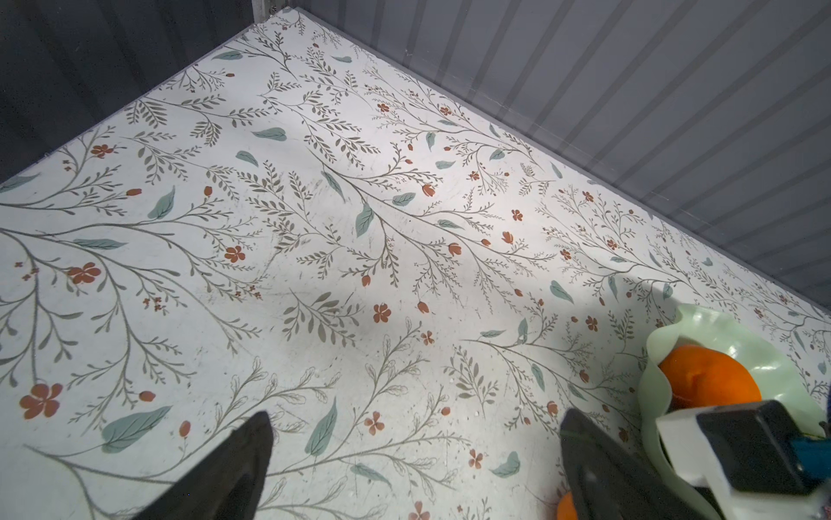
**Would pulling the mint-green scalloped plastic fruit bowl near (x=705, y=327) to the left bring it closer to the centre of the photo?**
yes

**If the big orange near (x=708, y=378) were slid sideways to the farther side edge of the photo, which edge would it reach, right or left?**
left

